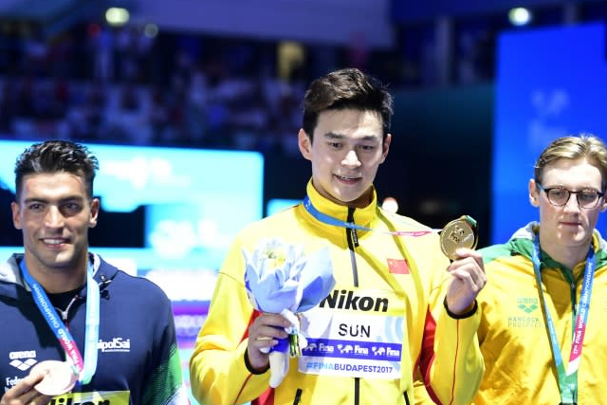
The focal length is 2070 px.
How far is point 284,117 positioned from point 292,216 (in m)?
29.7

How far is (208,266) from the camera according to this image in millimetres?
14348

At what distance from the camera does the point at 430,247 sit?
19.2 ft

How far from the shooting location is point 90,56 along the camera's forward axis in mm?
33322

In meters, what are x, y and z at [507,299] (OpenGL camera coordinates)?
(0.62, -0.29, -6.24)

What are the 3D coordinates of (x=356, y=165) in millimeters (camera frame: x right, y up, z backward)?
(141, 99, -5534)

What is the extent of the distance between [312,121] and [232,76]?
3287 centimetres

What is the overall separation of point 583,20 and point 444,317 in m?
30.7

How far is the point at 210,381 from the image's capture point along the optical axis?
5318 millimetres

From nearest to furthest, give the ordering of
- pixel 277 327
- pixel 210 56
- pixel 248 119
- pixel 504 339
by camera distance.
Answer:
pixel 277 327 < pixel 504 339 < pixel 248 119 < pixel 210 56

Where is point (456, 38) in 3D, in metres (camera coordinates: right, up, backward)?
(2.97, 3.18, -40.08)

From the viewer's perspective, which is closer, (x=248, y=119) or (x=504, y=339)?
(x=504, y=339)

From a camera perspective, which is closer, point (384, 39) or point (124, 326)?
point (124, 326)

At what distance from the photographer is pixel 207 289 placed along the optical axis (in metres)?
13.6

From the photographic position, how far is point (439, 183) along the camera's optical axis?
36.0 meters

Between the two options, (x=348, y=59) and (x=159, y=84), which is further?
(x=348, y=59)

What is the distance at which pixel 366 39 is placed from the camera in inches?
1694

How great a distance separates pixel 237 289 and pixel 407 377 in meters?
0.51

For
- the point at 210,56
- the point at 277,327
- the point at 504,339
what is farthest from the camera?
the point at 210,56

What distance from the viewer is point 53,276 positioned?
5.24 m

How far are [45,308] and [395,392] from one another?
0.97m

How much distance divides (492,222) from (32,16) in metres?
13.3

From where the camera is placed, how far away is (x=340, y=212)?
5691 millimetres
